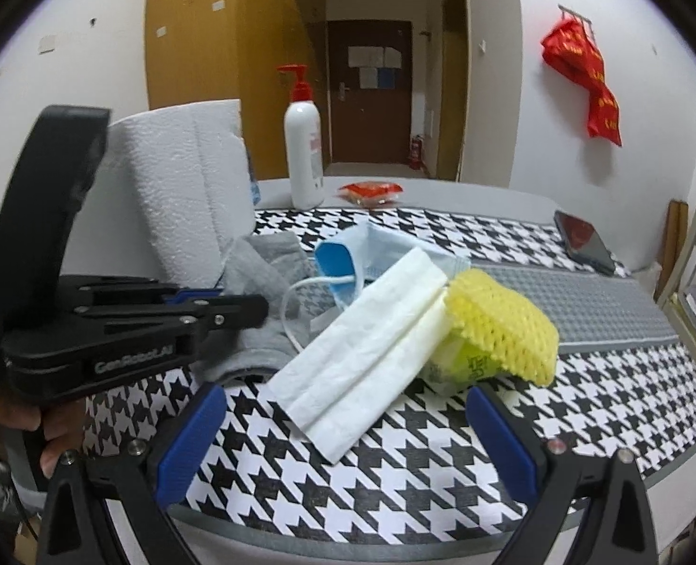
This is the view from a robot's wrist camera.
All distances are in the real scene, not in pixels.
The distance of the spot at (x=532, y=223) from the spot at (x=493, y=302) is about 12.7 in.
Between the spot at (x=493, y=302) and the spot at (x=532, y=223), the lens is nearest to the spot at (x=493, y=302).
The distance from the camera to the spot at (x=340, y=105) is 127.6 in.
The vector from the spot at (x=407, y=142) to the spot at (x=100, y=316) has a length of 156.0 in.
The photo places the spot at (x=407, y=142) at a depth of 136.4 in.
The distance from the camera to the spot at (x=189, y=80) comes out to 41.1 in.
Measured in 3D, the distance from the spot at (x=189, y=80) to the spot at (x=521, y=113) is 62.5 in.
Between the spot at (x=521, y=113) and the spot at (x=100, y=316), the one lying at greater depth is the spot at (x=521, y=113).
